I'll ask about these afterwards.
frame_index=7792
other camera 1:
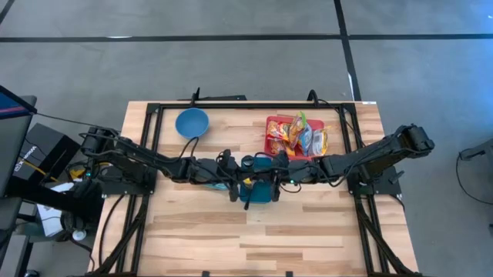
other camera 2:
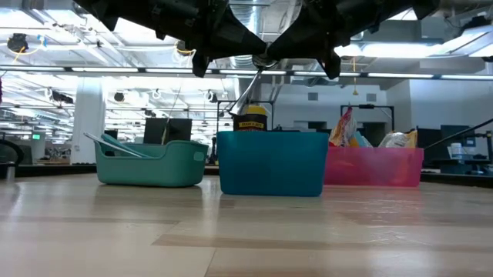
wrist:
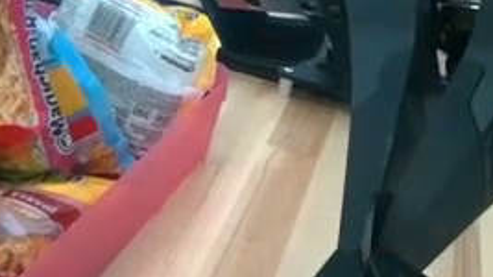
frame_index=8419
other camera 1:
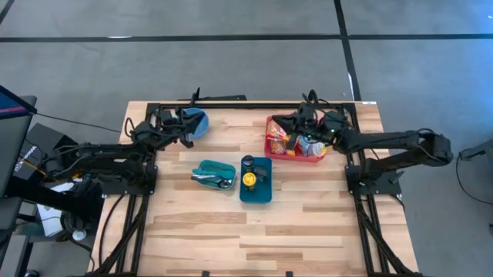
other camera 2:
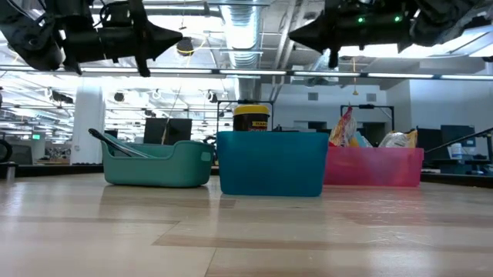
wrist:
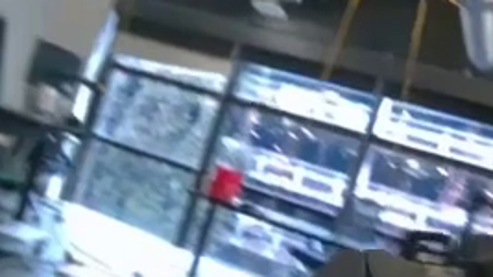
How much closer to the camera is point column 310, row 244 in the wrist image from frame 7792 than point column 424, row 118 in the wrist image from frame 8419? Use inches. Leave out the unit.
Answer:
159.9
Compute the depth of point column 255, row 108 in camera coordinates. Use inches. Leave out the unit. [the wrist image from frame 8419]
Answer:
197.3
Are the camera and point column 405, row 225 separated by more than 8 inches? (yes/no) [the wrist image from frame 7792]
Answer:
No.
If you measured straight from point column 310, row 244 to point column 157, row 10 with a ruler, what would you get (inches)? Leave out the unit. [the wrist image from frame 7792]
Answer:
7.4
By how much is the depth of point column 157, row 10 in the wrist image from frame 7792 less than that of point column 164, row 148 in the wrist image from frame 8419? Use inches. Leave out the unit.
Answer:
190.4
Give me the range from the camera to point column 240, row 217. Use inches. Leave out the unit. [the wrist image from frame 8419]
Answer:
191.1
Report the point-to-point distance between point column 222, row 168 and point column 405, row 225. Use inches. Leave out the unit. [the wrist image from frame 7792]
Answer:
13.3
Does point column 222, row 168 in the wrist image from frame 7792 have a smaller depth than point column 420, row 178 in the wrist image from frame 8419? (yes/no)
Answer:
Yes.
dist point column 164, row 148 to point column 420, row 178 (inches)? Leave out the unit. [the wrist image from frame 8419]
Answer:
85.8
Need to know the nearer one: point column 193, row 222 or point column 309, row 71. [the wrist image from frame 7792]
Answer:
point column 193, row 222
